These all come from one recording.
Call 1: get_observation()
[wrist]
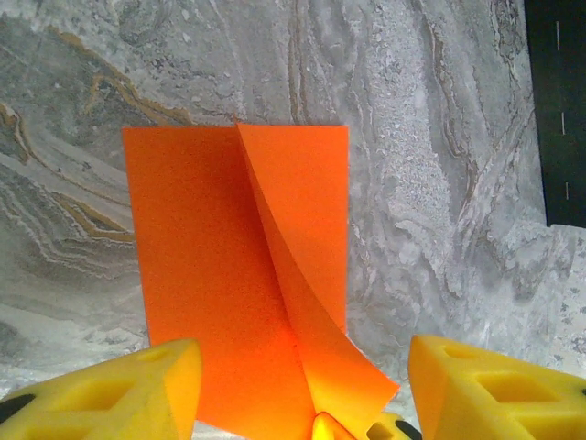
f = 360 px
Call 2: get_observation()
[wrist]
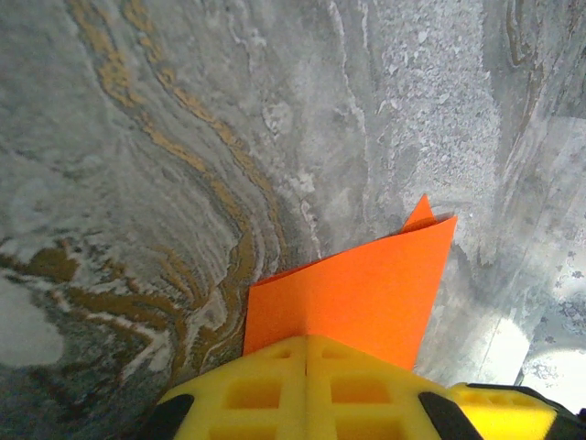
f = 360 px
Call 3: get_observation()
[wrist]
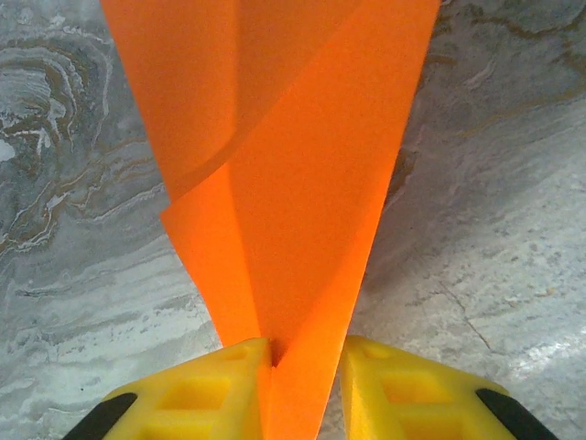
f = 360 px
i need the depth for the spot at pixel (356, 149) 3.4 inches
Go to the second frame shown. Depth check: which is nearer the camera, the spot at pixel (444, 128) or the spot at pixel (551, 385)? The spot at pixel (444, 128)
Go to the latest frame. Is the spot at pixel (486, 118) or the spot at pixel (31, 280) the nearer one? The spot at pixel (486, 118)
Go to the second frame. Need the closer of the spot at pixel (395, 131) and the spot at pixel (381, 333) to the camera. The spot at pixel (395, 131)
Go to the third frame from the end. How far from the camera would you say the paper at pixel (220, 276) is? 5.3 inches
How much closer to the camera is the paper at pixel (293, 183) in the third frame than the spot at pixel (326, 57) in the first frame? 2.5 inches
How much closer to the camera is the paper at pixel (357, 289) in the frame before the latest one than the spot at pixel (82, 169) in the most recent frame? 0.9 inches
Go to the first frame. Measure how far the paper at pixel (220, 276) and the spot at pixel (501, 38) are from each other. 10.8 inches
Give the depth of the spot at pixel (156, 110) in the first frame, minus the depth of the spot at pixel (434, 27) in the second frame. 0.9 inches
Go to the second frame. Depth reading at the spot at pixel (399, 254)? 4.5 inches
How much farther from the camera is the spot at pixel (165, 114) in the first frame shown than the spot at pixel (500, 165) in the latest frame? 1.0 inches
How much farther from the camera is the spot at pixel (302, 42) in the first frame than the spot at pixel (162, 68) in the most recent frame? 1.4 inches
